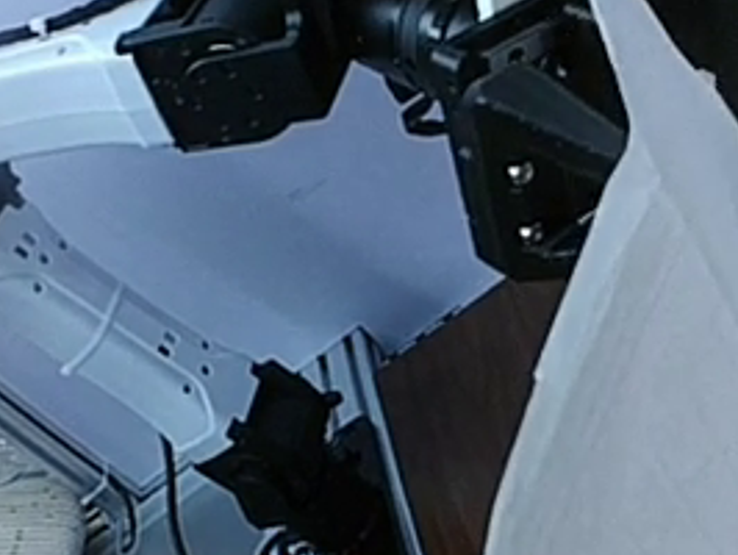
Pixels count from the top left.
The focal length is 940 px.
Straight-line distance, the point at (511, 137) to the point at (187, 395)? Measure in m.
0.36 meters

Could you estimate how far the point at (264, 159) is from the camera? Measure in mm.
744 millimeters

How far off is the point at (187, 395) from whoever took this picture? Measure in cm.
56 centimeters

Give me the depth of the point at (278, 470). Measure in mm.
583 millimeters

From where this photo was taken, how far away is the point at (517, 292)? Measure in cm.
74 centimeters

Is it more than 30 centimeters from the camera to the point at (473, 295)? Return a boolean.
true

